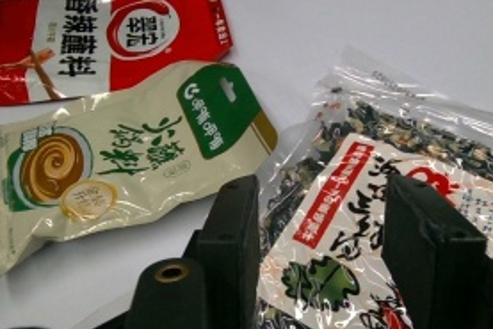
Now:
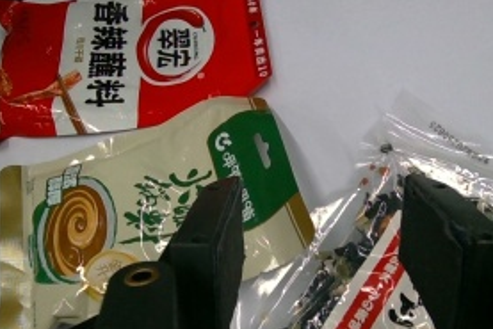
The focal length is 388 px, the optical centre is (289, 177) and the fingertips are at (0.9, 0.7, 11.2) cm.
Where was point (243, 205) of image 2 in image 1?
[212, 137]
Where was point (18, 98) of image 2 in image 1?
out of view
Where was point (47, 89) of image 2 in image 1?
[20, 62]
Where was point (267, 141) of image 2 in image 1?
[232, 81]
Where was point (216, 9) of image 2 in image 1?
[180, 0]
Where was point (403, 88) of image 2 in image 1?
[347, 45]
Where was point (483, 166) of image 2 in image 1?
[419, 101]
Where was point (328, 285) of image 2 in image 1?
[292, 191]
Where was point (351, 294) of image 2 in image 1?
[313, 193]
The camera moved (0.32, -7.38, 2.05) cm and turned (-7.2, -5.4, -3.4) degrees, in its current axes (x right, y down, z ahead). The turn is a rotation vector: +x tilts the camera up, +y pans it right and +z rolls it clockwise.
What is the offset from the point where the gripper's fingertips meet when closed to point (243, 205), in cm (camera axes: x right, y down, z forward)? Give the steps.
Same point in image 1: (212, 137)
Lens distortion: small
With the camera's turn undone = (212, 137) rotated by (7.2, 5.4, 3.4) degrees = (252, 84)
Parallax in y = 84 − 205 = -121 px
Pixels from centre = 84 − 177 = -93 px
Depth = (focal length × move down − pixels from centre × move ahead) / parallax = (388 × (-7.38) − (-93) × 2.05) / (-121) = (-2863.44 − (-190.65)) / (-121) = -2672.79 / (-121) = 22.1 cm
Right of the camera = (x − centre x) × depth / focal length = (243 − 289) × 22.1 / 388 = -2.6 cm
Down from the camera = (y − centre y) × depth / focal length = (205 − 177) × 22.1 / 388 = 1.6 cm
Offset = (right, down, depth) − fingertips = (-2.6, 1.6, 22.1) − (0.9, 0.7, 11.2) = (-3.5, 0.9, 10.9) cm
Would the fingertips close on that exact spot? no
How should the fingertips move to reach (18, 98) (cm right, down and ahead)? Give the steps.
Same point in image 1: out of view, so can't triangulate
Estimated depth ≈ 27.2 cm
Right of the camera ≈ -19.2 cm
Down from the camera ≈ -5.6 cm
Offset = (right, down, depth) − fingertips = (-19.2, -5.6, 27.2) − (0.9, 0.7, 11.2) = (-20.1, -6.3, 16.0) cm
Would the fingertips close on that exact spot? no
